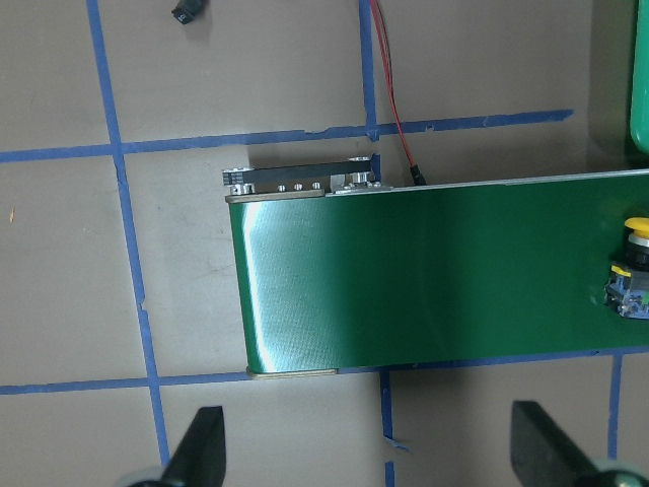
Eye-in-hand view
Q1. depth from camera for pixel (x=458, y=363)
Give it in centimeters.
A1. ~48.3 cm

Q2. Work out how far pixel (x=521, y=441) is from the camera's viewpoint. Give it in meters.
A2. ~0.137 m

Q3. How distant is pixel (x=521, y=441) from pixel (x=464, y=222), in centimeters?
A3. ~26.1 cm

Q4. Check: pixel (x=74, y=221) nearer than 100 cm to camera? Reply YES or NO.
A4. YES

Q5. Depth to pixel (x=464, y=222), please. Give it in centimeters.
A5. ~38.0 cm

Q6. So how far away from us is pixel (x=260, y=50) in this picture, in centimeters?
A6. ~42.1 cm

